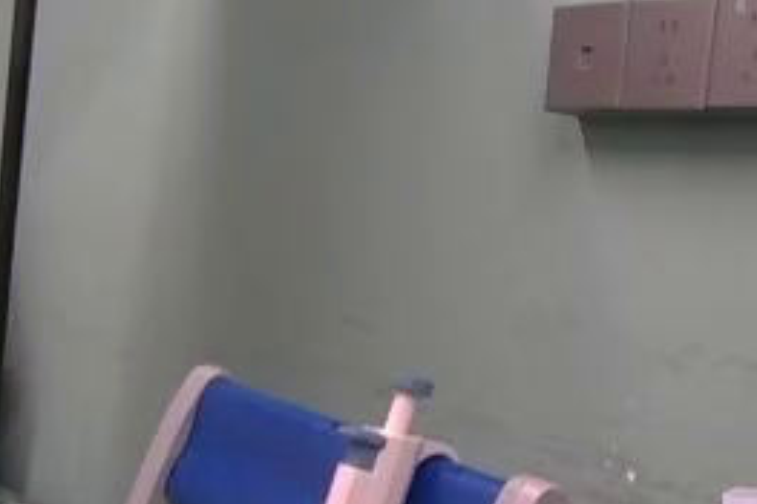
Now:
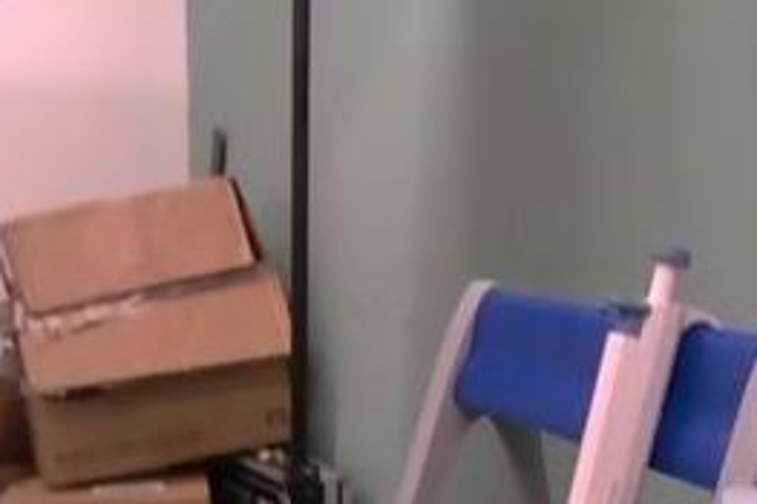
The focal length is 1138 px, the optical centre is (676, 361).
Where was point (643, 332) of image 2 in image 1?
[376, 466]
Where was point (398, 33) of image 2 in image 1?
[138, 40]
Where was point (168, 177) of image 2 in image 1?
out of view
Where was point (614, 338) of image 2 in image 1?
[345, 470]
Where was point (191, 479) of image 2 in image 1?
out of view
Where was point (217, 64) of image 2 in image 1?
out of view
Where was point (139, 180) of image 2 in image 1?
out of view
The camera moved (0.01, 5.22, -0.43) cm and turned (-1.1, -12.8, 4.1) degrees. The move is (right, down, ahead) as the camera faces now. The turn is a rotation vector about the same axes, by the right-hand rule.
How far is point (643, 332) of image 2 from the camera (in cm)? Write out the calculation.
Match in image 1: (376, 466)
Lens distortion: small
Corrected for the turn = (376, 466) rotated by (1.1, 12.8, -4.1) degrees = (644, 452)
Shift in y = 452 - 332 = 120 px
Pixels from centre = 452 - 361 = 91 px
Depth = (focal length × move down - pixels from centre × move ahead) / shift = (1138 × 5.22 - 91 × (-0.43)) / 120 = (5940.36 - (-39.13)) / 120 = 5979.49 / 120 = 49.8 cm
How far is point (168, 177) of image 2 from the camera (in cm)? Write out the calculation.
Match in image 1: out of view, so can't triangulate
Depth by eye ≈ 253.5 cm
